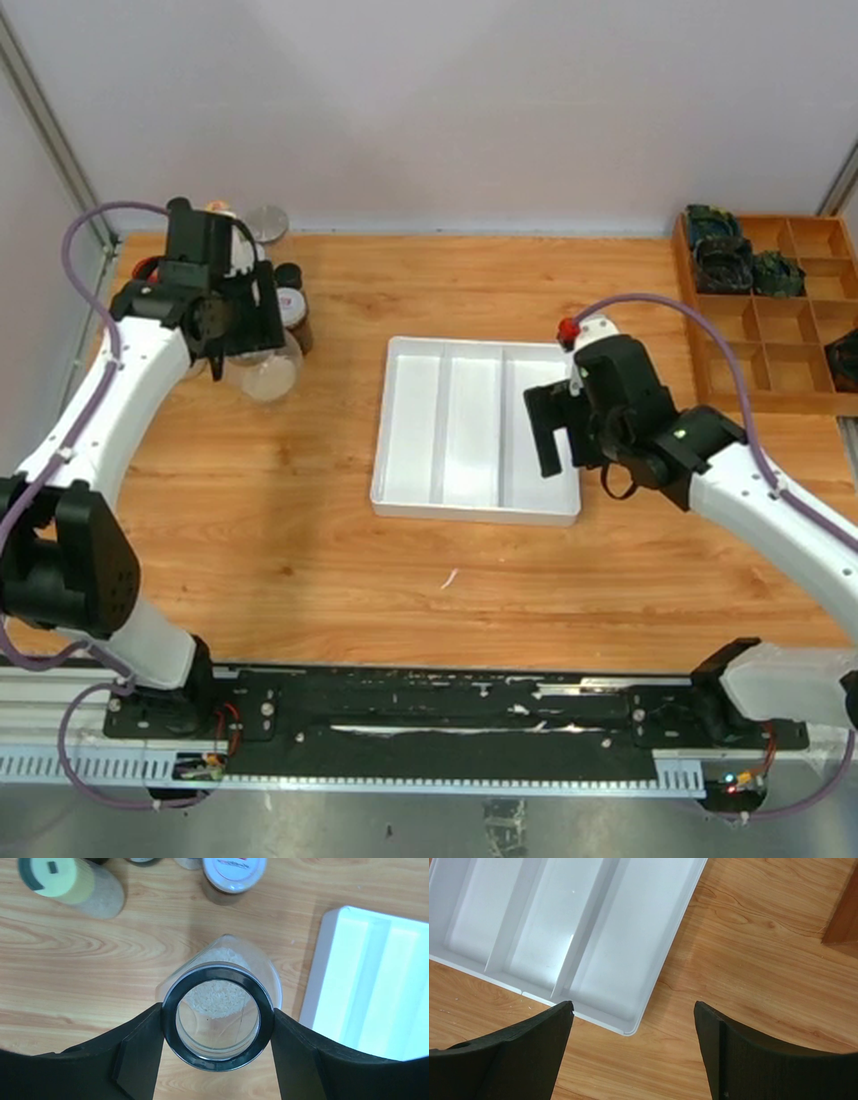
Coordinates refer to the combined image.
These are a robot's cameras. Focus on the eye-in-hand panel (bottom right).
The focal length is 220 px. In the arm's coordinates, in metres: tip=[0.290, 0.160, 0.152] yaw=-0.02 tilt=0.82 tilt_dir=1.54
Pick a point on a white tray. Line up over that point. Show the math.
White tray: pixel (555, 923)
Where the gripper would land: (635, 988)
Gap right in the picture ≈ -0.100 m
Gap up in the picture ≈ 0.081 m
Picture right, in the arm's axes = (cos(yaw), sin(yaw)) = (cos(-0.02), sin(-0.02)) = (1.000, -0.020)
Picture up, in the arm's axes = (-sin(yaw), cos(yaw)) = (0.020, 1.000)
Move = gap right × picture right + gap up × picture up = -0.100 × (1.000, -0.020) + 0.081 × (0.020, 1.000) = (-0.098, 0.083) m
New position = tip + move = (0.290, 0.160) + (-0.098, 0.083) = (0.192, 0.243) m
Distance to move = √((-0.098)² + 0.083²) = 0.128 m
Already lined up (within 0.02 m)? 0.128 ≥ 0.02, so no
